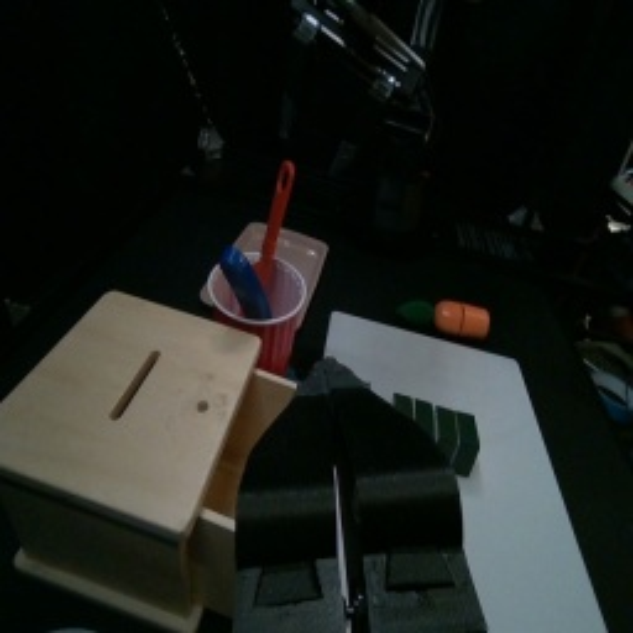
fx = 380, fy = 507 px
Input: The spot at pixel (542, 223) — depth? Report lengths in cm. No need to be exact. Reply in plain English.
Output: Along the camera's viewing axis, the spot at pixel (542, 223) is 88 cm out.
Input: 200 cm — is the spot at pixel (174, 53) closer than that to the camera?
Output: yes
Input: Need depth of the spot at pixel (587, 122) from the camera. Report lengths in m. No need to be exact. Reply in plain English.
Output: The spot at pixel (587, 122) sits 0.79 m from the camera.
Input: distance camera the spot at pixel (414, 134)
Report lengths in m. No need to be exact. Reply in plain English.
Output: The depth of the spot at pixel (414, 134) is 0.59 m.
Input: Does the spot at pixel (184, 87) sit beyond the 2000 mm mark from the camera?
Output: no
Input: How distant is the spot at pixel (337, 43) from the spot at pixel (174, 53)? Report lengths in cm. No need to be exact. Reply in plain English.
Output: A straight line from the spot at pixel (174, 53) to the spot at pixel (337, 43) would be 60 cm long.
